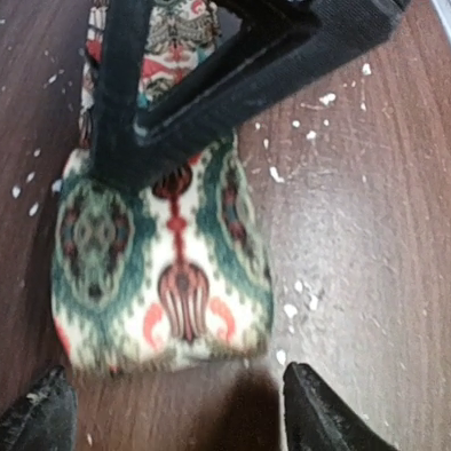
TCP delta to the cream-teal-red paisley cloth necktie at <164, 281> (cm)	left by 0.3, up by 3.0, forward by 0.7
